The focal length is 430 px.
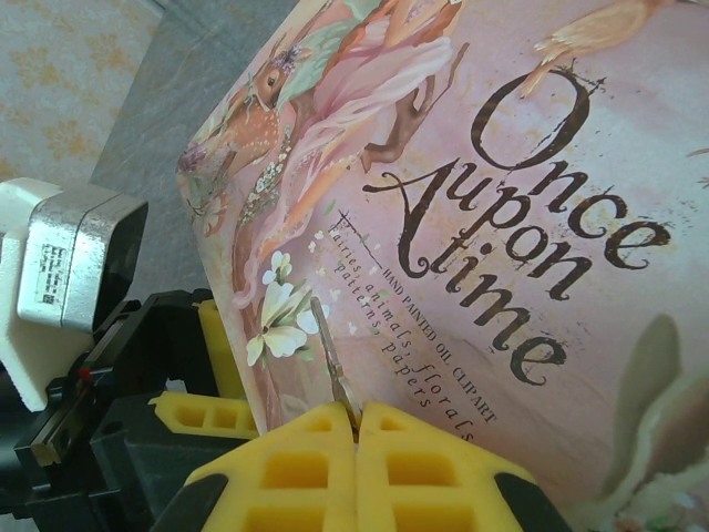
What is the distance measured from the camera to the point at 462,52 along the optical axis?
13.0 centimetres

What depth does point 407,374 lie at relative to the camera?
10.9 centimetres

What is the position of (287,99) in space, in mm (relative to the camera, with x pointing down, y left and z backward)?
(-64, 28, -170)

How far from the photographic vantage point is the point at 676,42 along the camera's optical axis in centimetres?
9.2

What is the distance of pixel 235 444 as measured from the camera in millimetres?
131

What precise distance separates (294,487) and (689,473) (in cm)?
6.5

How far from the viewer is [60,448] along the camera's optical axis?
0.449ft

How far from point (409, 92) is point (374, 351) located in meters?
0.081

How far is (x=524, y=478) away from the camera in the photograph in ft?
0.208

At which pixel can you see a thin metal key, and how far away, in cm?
(330,353), 12.4 cm

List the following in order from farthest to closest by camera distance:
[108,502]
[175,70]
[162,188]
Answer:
[175,70]
[162,188]
[108,502]

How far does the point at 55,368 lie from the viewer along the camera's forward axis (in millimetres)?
156

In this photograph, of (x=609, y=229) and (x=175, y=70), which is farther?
(x=175, y=70)

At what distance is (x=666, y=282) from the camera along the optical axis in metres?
0.084

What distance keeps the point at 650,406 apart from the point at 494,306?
3.6cm

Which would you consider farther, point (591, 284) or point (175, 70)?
point (175, 70)

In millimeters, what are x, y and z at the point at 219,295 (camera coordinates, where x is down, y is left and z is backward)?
(12, 50, -156)

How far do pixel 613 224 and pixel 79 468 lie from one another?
0.174m
